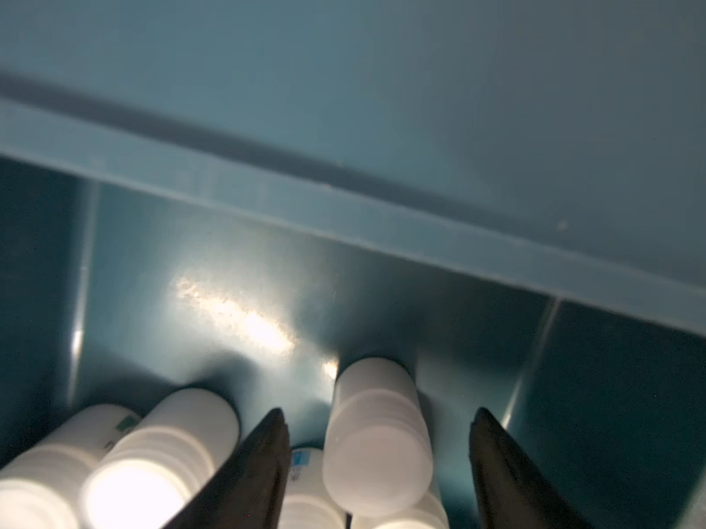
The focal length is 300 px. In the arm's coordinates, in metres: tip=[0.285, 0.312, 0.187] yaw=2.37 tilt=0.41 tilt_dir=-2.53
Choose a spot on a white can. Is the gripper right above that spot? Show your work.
White can: pixel (377, 450)
Going straight down, the gripper lands at: (376, 430)
Error right in the picture ~ 0.000 m
Error up in the picture ~ 0.000 m
Picture right, in the arm's axes = (cos(yaw), sin(yaw)) = (cos(2.37), sin(2.37)) = (-0.717, 0.697)
Picture up, in the arm's axes = (-sin(yaw), cos(yaw)) = (-0.697, -0.717)
Move = error right * picture right + error up * picture up = 0.000 * (-0.717, 0.697) + 0.000 * (-0.697, -0.717) = (0.000, 0.000) m
Target = tip + move = (0.285, 0.312) + (0.000, 0.000) = (0.285, 0.312) m
Distance to move = sqrt(0.000**2 + 0.000**2) = 0.000 m
Lined up (within 0.02 m)? 0.000 < 0.02, so yes
